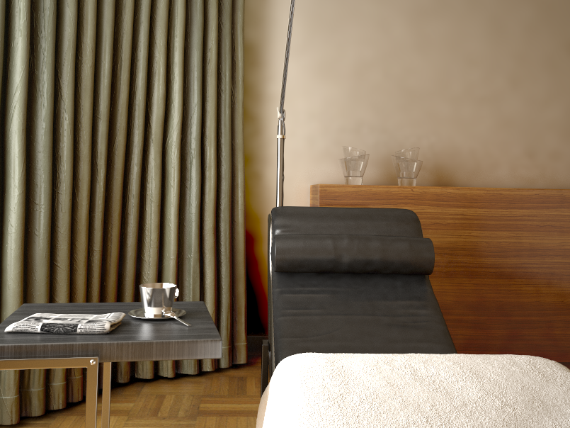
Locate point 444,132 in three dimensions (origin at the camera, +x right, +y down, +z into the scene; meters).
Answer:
(0.87, -0.45, 3.40)

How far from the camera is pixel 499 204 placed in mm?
2983

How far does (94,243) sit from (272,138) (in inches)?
46.7

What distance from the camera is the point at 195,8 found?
9.48 ft

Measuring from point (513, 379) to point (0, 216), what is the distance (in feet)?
6.00

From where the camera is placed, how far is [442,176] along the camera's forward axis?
341cm

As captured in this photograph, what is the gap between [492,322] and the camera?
3000 millimetres

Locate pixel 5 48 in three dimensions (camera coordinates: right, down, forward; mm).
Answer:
(-1036, -611, 2259)

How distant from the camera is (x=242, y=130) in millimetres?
3110

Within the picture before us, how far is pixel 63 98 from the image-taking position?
239 centimetres

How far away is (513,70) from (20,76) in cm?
254

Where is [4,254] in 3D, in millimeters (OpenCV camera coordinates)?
(-1004, 142, 2249)

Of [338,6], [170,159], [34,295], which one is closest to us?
[34,295]

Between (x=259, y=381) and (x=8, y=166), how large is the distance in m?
1.44

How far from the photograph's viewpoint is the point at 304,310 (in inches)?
82.4

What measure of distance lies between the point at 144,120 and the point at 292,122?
0.92 meters

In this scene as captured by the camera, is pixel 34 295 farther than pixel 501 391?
Yes

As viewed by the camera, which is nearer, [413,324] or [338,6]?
[413,324]

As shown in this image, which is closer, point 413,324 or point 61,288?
point 413,324

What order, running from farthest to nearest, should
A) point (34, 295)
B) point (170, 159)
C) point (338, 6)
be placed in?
1. point (338, 6)
2. point (170, 159)
3. point (34, 295)

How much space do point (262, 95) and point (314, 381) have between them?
2346mm

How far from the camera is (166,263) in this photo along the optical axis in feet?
9.38

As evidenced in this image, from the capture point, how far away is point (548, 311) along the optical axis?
301 centimetres
